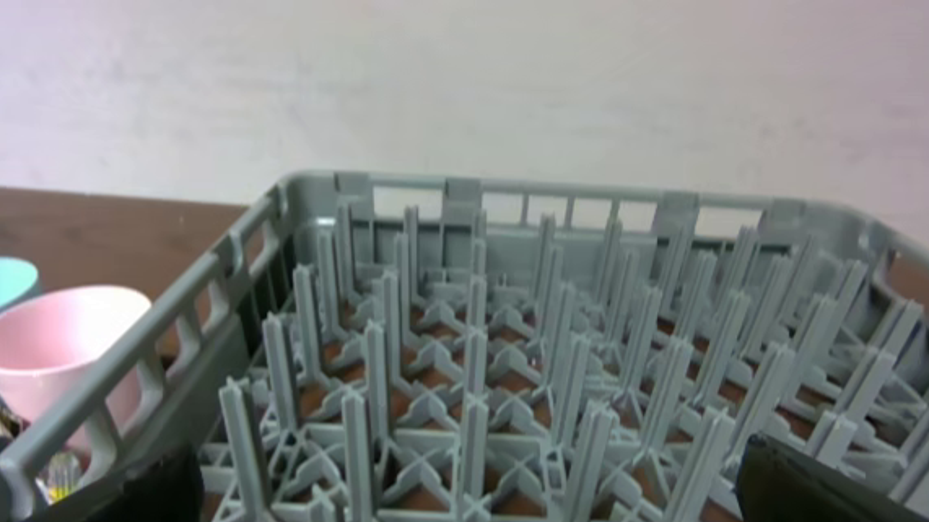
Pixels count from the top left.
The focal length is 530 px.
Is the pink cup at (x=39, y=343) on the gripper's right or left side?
left
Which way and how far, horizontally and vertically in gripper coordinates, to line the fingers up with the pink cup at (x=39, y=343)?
left by 9.2 in / down by 2.8 in
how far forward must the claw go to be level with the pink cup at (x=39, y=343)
6.7 in
